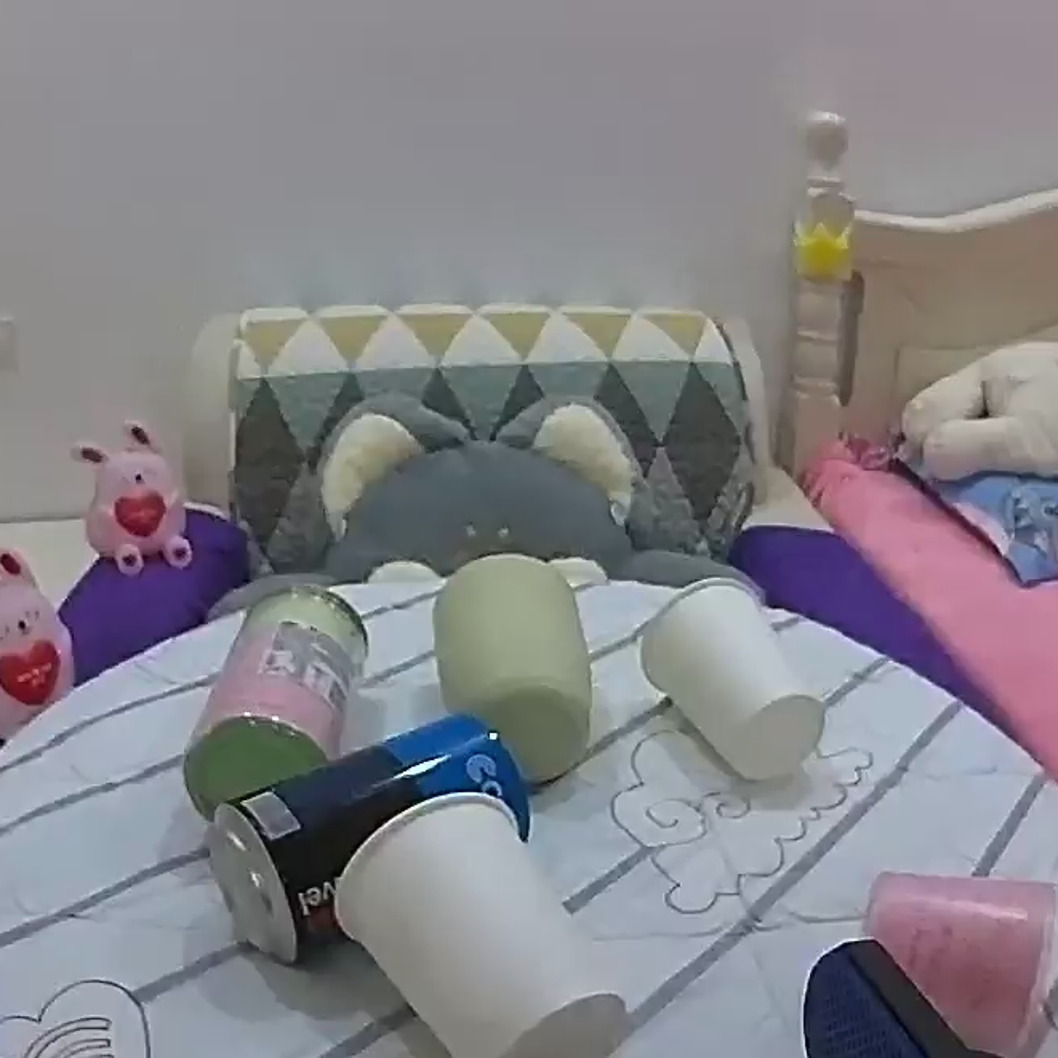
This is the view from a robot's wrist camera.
**Question:** To list the pink cup @ column 969, row 938 after the green cup @ column 506, row 628 when naming things across the image from one edge to the other, which edge, right or left, do you begin at?
**Answer:** Left.

**Question:** Would the green cup @ column 506, row 628 need a longer hook than the pink cup @ column 969, row 938 to pull it in to the camera?
**Answer:** Yes.

**Question:** If the gripper always grabs whichever remaining object is closest to the camera, would it grab the green cup @ column 506, row 628 later than the pink cup @ column 969, row 938?
**Answer:** Yes.

**Question:** Turn the image a quarter turn anticlockwise: which of the green cup @ column 506, row 628 or the pink cup @ column 969, row 938 is then nearer the left-hand edge?
**Answer:** The green cup.

**Question:** If this photo were flipped left-to-right, would the green cup @ column 506, row 628 appear to the left or right of the pink cup @ column 969, row 938?
**Answer:** Right.

